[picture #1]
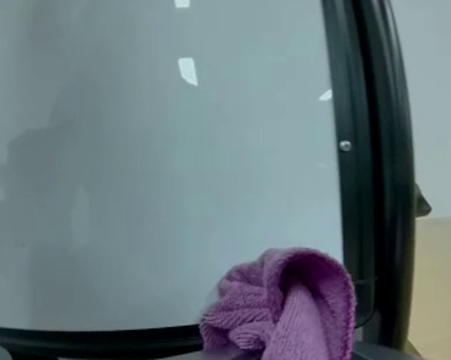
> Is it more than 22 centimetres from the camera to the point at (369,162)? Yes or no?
no
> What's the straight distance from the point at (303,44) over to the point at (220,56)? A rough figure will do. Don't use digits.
four centimetres
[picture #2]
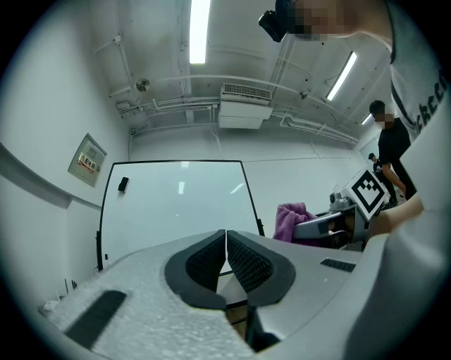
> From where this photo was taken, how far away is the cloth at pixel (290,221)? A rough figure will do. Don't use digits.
sixteen centimetres
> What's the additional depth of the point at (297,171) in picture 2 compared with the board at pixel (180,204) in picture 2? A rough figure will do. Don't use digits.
one hundred twenty-eight centimetres
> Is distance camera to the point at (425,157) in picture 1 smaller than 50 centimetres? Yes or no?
no
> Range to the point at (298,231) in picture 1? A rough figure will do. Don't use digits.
ten centimetres
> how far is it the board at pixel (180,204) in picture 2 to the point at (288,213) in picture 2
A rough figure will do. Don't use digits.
seventy centimetres
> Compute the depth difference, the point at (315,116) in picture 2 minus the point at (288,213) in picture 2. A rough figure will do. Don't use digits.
two hundred fifteen centimetres
